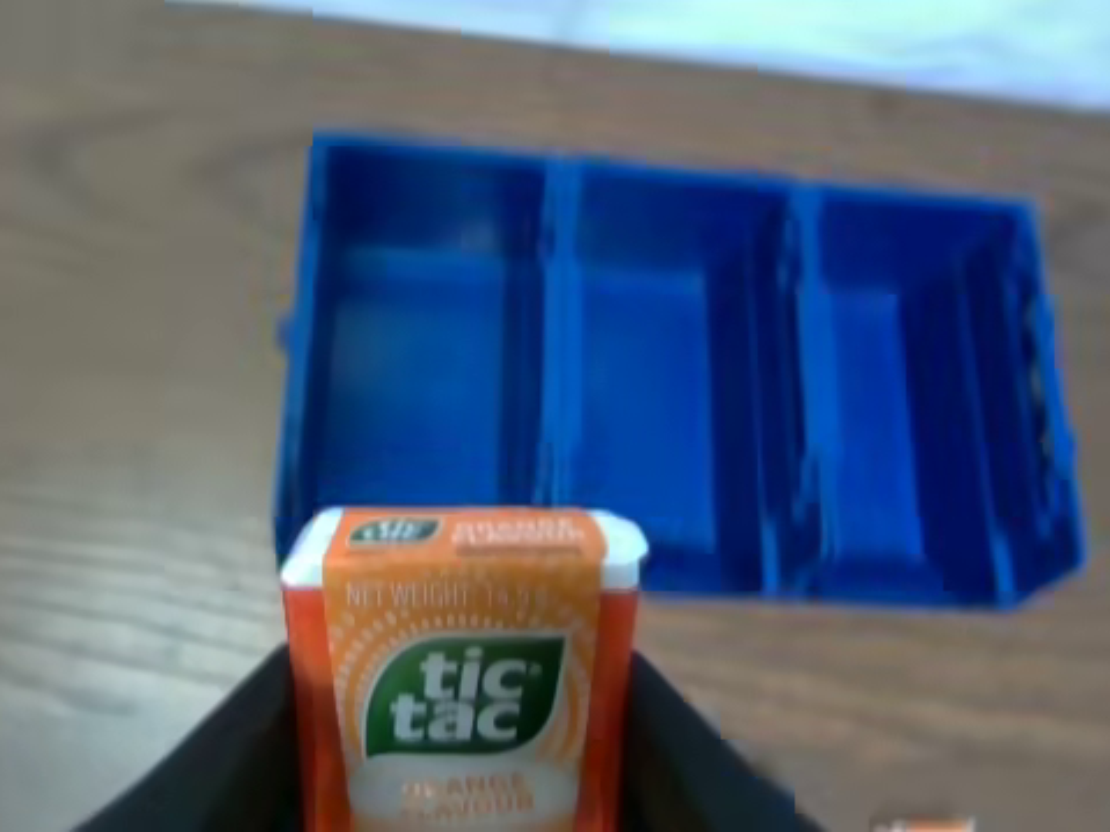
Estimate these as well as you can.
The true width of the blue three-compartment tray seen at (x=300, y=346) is 16.9 centimetres.
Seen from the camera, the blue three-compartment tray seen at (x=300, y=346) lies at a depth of 26.2 centimetres.
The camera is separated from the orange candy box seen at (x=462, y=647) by 7.1 centimetres.
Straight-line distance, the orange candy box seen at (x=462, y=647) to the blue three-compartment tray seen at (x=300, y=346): 20.3 centimetres.
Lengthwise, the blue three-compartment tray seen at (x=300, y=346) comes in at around 29.6 centimetres.
